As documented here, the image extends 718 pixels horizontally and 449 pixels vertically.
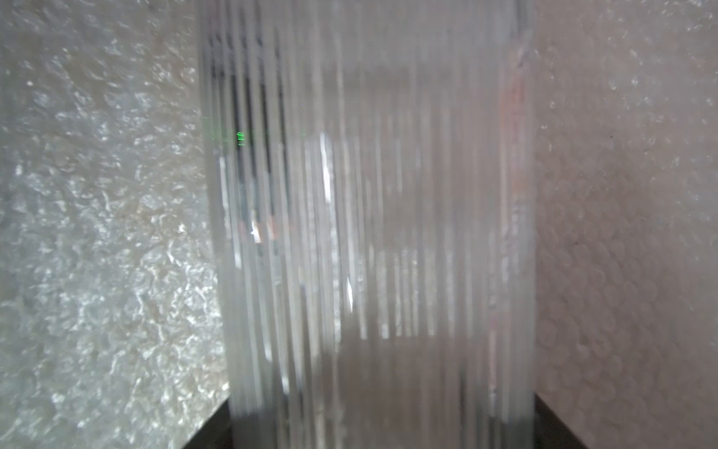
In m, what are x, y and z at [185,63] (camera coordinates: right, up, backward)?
(-0.073, 0.063, -0.127)

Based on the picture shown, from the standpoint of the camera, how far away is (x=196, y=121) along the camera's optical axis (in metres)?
0.124

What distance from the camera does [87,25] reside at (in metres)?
0.125

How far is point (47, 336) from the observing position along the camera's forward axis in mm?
110

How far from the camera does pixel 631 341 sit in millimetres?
130

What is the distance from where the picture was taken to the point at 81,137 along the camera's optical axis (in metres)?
0.119

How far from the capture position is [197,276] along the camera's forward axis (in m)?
0.116

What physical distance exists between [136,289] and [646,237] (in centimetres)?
23.1

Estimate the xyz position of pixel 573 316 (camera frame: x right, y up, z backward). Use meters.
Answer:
(0.101, -0.040, -0.129)

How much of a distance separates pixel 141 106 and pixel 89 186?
1.38 inches

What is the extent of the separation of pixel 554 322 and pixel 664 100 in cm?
12.9

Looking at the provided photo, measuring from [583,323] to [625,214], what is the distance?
0.056m

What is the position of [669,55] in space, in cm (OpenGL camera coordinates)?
(17.1, 8.7, -15.0)

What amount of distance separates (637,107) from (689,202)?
0.054 meters

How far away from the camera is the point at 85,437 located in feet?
0.350

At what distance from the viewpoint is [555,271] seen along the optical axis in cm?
13.0

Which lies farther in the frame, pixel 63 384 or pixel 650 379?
pixel 650 379

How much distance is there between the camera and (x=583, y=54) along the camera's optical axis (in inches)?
5.71

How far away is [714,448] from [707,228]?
101 millimetres
